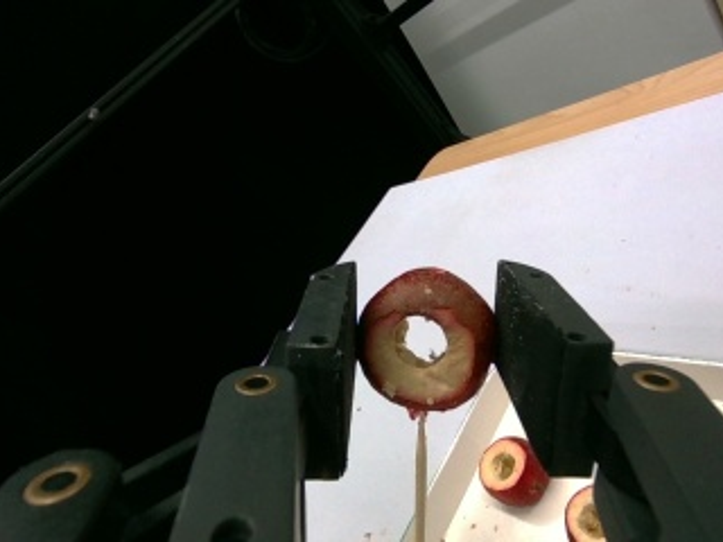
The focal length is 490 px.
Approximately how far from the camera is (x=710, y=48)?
1217mm

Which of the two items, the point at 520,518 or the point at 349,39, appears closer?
the point at 520,518

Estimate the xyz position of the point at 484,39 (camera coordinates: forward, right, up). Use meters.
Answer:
(1.517, 0.389, 0.727)

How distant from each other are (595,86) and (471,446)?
1.479 metres

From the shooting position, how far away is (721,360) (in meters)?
0.205

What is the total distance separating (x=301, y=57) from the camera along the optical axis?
1.412 m

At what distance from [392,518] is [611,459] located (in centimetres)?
24.0

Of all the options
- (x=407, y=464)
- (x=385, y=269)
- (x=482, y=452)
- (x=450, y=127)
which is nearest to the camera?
(x=482, y=452)

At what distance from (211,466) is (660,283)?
26.6 cm

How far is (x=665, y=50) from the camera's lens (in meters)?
1.274

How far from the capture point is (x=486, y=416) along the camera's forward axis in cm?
26.4

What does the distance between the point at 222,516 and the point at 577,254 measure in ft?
1.019

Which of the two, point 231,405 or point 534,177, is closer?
point 231,405

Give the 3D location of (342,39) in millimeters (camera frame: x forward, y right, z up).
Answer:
(1439, -53, 679)

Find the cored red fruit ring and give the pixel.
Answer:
[428,353]

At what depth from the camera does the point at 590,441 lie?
0.071 m

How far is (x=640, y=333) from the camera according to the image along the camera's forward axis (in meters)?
0.242

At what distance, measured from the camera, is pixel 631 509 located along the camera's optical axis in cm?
6.2
